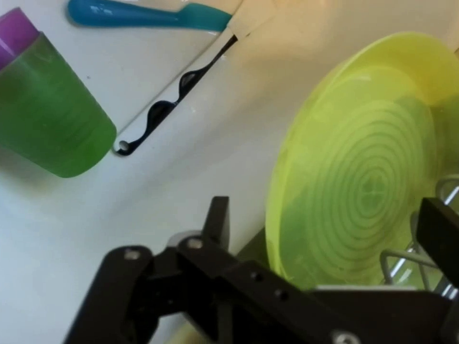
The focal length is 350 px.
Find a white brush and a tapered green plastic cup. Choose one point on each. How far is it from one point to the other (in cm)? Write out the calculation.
White brush: pixel (142, 128), depth ≈ 32.4 cm
Tapered green plastic cup: pixel (34, 109), depth ≈ 21.9 cm
Difference across the image ≈ 3.3 cm
Depth difference = 32.4 − 21.9 = 10.5 cm
Distance = √(difference across the image² + depth difference²) = √(3.3² + 10.5²) = 11.0 cm
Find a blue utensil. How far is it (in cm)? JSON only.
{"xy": [179, 19], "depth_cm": 33.1}
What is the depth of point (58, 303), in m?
0.294
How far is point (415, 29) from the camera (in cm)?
36.0
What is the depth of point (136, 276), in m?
0.097
